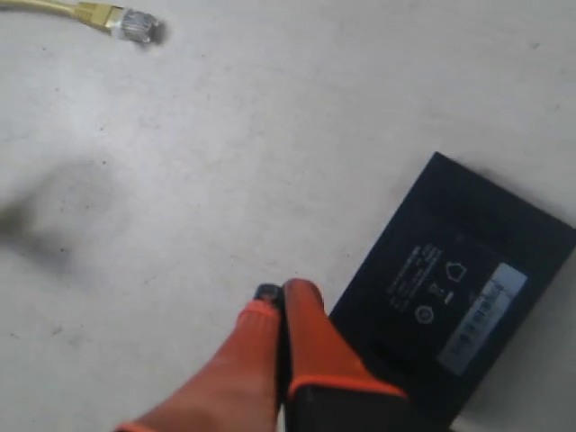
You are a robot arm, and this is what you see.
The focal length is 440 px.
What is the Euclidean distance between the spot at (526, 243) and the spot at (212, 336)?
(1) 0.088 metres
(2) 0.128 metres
2
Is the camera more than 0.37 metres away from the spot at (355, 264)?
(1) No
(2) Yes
1
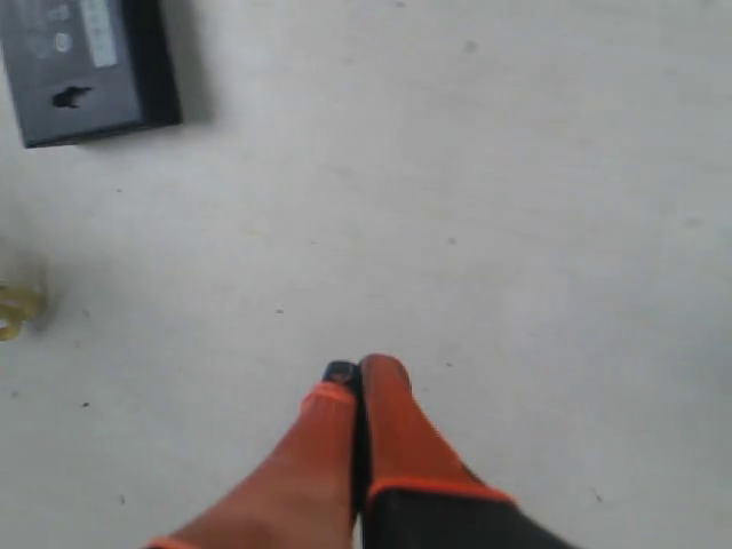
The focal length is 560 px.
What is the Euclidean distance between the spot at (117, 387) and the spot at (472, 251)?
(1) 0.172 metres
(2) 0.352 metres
1
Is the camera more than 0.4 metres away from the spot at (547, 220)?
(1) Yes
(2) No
2
